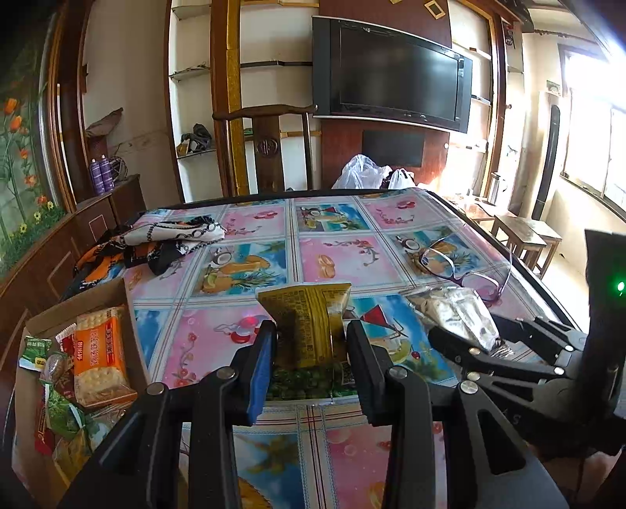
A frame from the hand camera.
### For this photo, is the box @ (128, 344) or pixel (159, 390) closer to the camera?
Pixel (159, 390) is closest.

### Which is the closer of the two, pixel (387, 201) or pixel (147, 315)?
Should be pixel (147, 315).

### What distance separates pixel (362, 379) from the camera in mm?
I'd say 80 millimetres.

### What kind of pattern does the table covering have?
Pink and blue squares with pictures

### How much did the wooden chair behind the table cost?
Can't tell from the photo

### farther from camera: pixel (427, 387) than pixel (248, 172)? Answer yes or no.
No.

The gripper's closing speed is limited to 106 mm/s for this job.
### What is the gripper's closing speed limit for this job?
The gripper's closing speed is limited to 106 mm/s.

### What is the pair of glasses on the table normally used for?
Helping someone see

